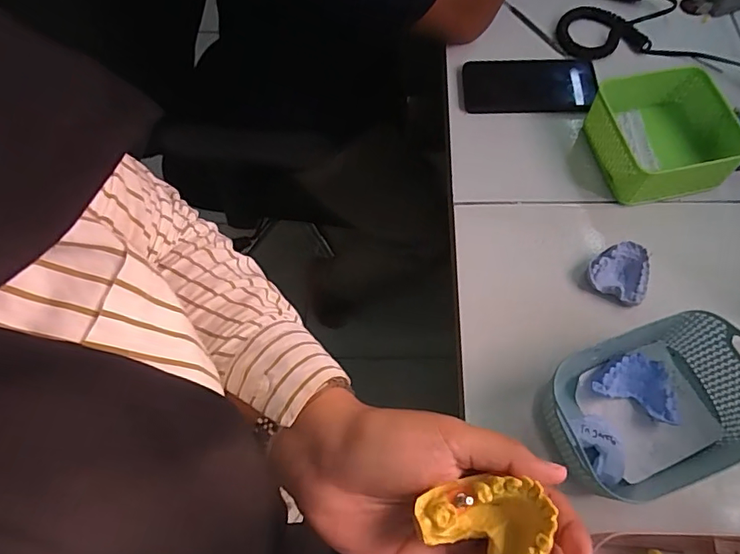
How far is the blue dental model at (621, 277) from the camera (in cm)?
49.8
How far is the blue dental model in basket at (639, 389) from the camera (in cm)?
44.4
